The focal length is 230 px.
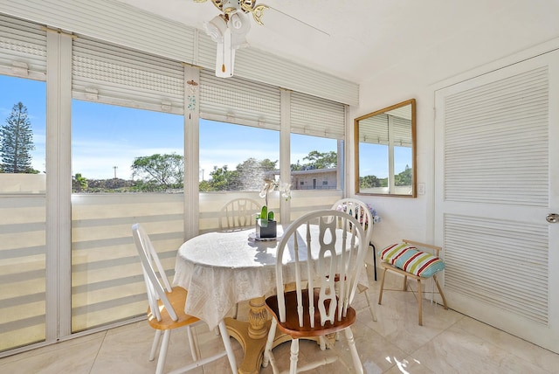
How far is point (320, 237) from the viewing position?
1072 millimetres

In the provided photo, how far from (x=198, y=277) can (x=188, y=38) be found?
2.05 metres

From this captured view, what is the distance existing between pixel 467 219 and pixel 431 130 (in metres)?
0.92

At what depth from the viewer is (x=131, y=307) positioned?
1.95 m

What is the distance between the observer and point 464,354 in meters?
1.55

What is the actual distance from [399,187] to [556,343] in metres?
1.60

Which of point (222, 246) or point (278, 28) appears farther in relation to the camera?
point (278, 28)

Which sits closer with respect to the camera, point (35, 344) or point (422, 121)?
point (35, 344)

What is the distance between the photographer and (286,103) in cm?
279

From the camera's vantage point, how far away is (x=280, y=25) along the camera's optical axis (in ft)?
6.61

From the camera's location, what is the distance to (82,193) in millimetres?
1809

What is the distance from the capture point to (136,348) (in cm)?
163

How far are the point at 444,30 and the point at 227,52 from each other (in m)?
2.03

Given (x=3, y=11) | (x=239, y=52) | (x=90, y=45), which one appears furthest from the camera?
(x=239, y=52)

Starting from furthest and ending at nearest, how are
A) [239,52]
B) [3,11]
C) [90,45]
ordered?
1. [239,52]
2. [90,45]
3. [3,11]

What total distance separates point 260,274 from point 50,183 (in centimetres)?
175

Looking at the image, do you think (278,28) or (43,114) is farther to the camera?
(278,28)

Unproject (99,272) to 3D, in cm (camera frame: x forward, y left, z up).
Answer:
(184, 147, -70)

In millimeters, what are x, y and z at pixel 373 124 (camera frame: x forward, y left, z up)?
(2949, -1230, 818)

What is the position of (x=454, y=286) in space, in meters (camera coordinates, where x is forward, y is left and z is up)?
(2.11, -1.64, -0.93)

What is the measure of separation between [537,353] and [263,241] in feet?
6.70

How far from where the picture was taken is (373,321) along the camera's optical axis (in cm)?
192

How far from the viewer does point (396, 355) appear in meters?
1.54
